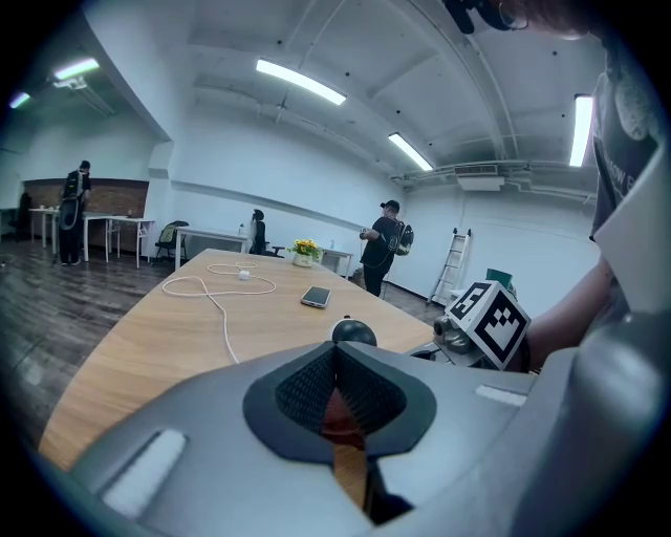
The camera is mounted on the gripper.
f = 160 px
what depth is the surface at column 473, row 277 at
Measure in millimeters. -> About 2752 millimeters
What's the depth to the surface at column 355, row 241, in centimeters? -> About 404.0 centimeters
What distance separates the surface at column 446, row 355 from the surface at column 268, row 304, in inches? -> About 16.2 inches
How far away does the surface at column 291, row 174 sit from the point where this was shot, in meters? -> About 2.839 meters
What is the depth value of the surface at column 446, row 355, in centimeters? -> About 13.9 centimeters
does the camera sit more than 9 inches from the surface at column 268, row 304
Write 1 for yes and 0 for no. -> 1
